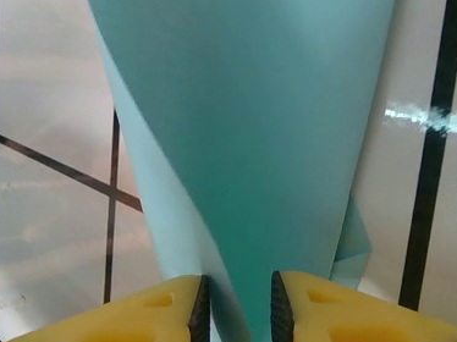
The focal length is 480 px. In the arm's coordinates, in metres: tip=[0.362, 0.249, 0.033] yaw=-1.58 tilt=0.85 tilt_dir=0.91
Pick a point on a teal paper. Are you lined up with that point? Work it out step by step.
Teal paper: pixel (243, 17)
Where the gripper would land if it went straight down: (306, 272)
Offset right in the image ≈ -0.009 m
Offset up in the image ≈ 0.058 m
Image right, in the arm's axes = (cos(yaw), sin(yaw)) = (cos(-1.58), sin(-1.58)) = (-0.009, -1.000)
Image up, in the arm's axes = (-sin(yaw), cos(yaw)) = (1.000, -0.009)
Move = offset right × image right + offset up × image up = -0.009 × (-0.009, -1.000) + 0.058 × (1.000, -0.009) = (0.058, 0.008) m
Target = tip + move = (0.362, 0.249) + (0.058, 0.008) = (0.420, 0.257) m
Length of the move = √(0.058² + 0.008²) = 0.059 m
Lined up (within 0.02 m)? 0.059 ≥ 0.02, so no
